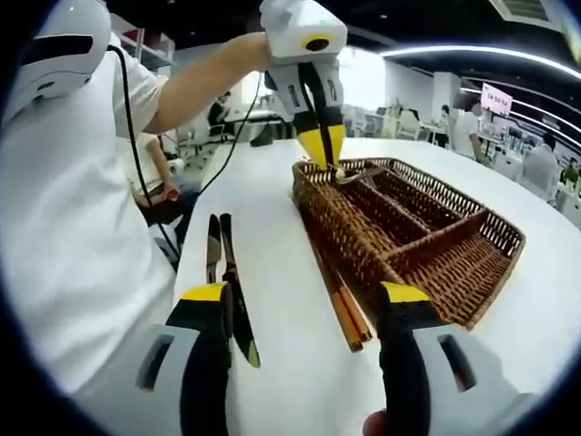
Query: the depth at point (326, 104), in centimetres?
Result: 19 cm.
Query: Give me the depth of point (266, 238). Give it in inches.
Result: 10 in.
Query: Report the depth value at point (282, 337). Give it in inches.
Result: 6 in.
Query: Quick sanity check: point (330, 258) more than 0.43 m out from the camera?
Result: No.
